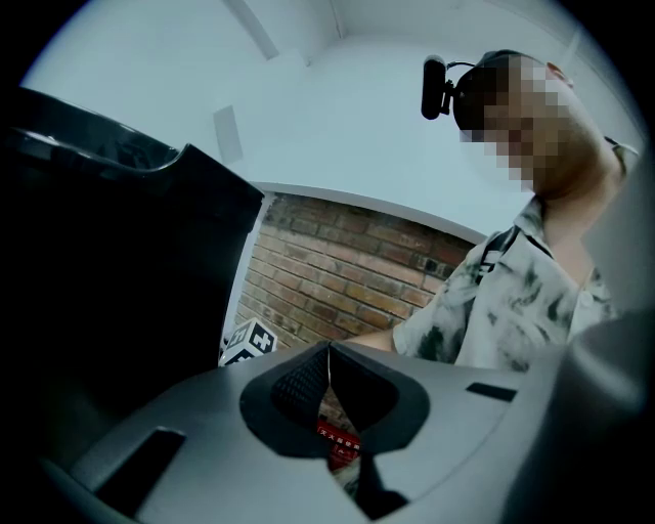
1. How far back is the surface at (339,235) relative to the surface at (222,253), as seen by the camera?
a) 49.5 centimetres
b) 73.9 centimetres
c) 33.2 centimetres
a
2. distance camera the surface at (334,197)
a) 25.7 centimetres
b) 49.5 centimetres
b
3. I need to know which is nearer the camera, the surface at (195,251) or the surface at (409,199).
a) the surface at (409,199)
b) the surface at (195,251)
b
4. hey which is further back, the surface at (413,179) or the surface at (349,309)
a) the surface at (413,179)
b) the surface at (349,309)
b
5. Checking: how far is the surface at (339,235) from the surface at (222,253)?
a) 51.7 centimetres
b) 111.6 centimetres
a
